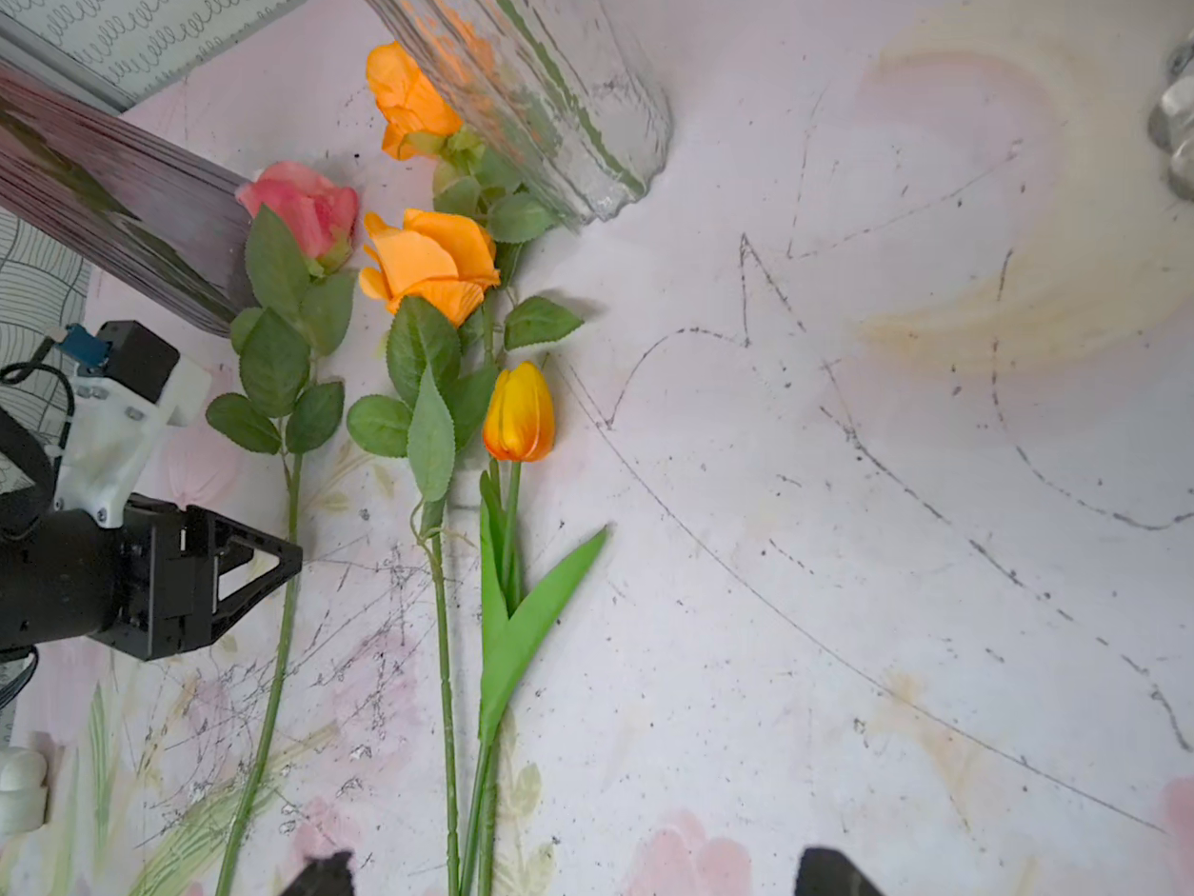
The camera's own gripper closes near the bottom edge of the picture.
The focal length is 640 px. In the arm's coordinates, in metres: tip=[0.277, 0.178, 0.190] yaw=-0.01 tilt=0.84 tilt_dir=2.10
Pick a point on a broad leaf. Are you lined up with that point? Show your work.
Broad leaf: at (313, 423)
Spot straight below the gripper: (804, 767)
Error right in the picture ≈ -0.281 m
Error up in the picture ≈ 0.176 m
Picture right, in the arm's axes = (cos(yaw), sin(yaw)) = (cos(-0.01), sin(-0.01)) = (1.000, -0.010)
Picture up, in the arm's axes = (-sin(yaw), cos(yaw)) = (0.010, 1.000)
Move = error right × picture right + error up × picture up = -0.281 × (1.000, -0.010) + 0.176 × (0.010, 1.000) = (-0.279, 0.179) m
Target = tip + move = (0.277, 0.178) + (-0.279, 0.179) = (-0.002, 0.357) m
Distance to move = √((-0.279)² + 0.179²) = 0.331 m
Lined up (within 0.02 m)? 0.331 ≥ 0.02, so no
